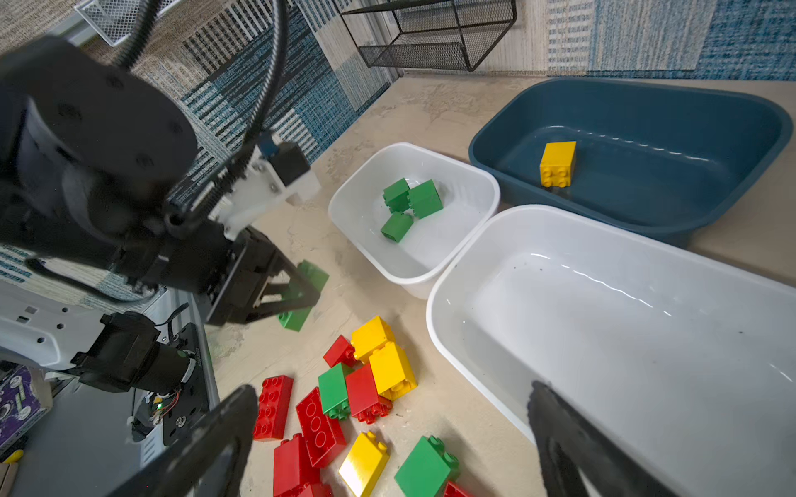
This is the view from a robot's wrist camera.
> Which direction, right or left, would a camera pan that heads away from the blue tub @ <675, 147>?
left
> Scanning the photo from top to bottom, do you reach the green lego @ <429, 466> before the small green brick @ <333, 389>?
no
